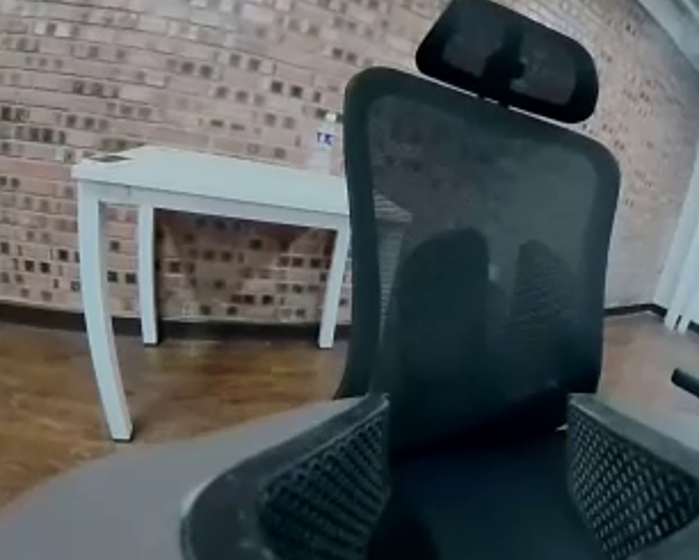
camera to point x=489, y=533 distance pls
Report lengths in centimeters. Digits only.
36
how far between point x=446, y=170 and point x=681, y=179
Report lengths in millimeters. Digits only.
3178
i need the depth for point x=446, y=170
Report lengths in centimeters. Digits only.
47
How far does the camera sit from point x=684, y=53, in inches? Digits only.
58
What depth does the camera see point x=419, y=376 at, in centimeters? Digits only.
47
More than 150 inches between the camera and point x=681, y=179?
nope
